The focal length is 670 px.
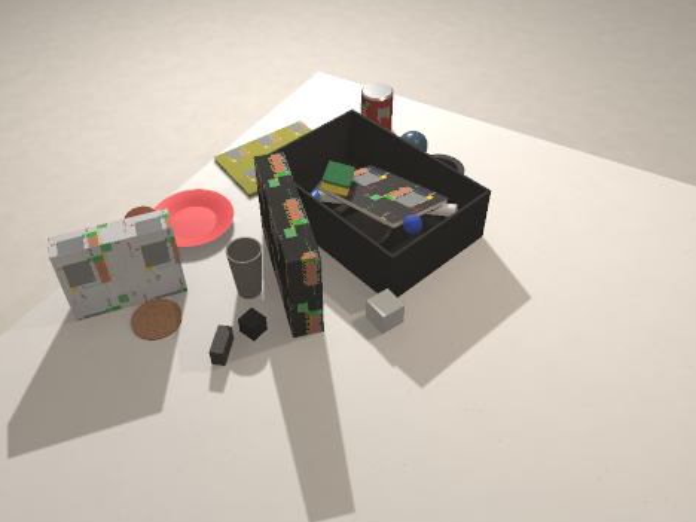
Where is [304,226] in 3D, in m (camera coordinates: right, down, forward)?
(-0.074, -0.057, 1.114)

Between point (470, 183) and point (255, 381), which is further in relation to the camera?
point (470, 183)

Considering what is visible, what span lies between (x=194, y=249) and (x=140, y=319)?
197 mm

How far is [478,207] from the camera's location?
128.8cm

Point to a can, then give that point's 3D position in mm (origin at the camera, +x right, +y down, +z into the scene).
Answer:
(378, 103), at (68, -360, 1531)

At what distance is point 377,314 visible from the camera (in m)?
1.186

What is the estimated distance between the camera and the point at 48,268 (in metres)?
2.135

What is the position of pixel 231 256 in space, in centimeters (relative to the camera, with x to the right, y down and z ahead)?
(-21.4, -0.8, 121.7)

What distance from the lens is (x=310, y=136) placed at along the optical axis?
1.422m

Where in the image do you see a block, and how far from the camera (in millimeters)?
(222,345), 1139 millimeters

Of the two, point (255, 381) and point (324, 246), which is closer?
point (255, 381)

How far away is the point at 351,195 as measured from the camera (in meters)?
1.346

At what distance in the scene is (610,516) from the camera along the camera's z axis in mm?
994

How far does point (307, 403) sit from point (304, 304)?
0.162 m

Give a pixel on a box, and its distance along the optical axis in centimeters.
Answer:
(118, 263), 115.8 centimeters

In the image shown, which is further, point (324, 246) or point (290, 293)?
point (324, 246)

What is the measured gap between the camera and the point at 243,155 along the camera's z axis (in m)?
1.545

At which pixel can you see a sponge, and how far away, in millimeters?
(338,179), 1342 millimeters

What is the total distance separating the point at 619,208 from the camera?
4.696 feet

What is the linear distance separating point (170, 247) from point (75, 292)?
187mm

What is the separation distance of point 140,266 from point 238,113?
5.523ft
